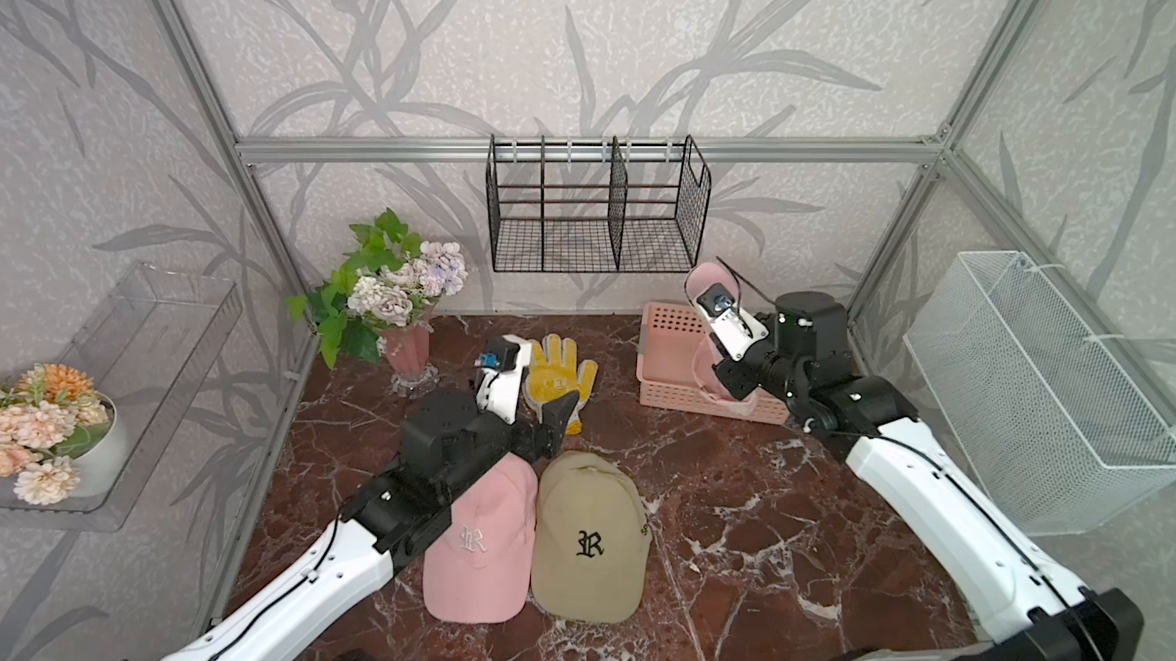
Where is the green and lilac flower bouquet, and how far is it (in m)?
(390, 279), 0.866 m
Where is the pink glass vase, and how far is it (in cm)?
(414, 376), 107.1 cm
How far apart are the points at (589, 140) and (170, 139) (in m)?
0.636
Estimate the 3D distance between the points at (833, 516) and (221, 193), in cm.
115.7
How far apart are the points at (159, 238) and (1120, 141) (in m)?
1.261
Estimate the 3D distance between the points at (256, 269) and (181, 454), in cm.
37.2
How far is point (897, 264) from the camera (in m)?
1.131
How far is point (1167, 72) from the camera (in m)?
0.639
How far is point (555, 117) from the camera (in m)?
0.943
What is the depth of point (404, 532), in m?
0.515
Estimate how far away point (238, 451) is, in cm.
101.2
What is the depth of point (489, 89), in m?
0.904
